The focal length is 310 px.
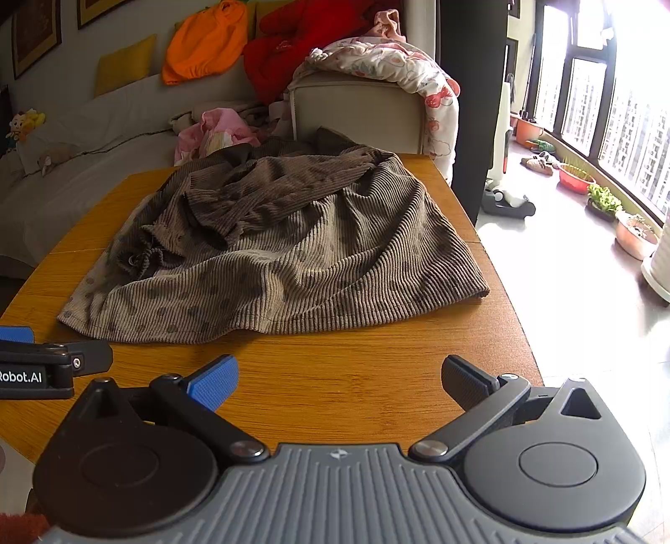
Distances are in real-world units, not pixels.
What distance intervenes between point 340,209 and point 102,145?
1.513m

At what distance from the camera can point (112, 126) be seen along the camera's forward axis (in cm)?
104.0

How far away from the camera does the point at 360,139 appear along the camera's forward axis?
52.2 cm

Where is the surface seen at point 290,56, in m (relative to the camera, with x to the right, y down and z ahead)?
(-0.143, -0.670, 0.731)

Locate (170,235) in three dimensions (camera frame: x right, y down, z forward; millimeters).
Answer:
(-164, -47, 271)

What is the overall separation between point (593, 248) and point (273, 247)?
1687 millimetres

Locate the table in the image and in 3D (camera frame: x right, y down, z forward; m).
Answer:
(335, 376), at (-0.003, 0.059, 0.195)

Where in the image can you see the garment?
[284,250]

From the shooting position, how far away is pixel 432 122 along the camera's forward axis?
45.8 cm

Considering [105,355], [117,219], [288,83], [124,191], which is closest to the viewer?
[105,355]

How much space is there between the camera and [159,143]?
86.5 centimetres

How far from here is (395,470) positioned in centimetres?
4.8

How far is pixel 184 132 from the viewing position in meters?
0.676

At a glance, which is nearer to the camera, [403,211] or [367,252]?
[367,252]

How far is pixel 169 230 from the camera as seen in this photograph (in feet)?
0.886

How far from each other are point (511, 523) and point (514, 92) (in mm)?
3903

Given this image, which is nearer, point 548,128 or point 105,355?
point 105,355

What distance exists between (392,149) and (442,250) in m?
0.333

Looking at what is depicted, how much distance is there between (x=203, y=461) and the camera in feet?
0.155
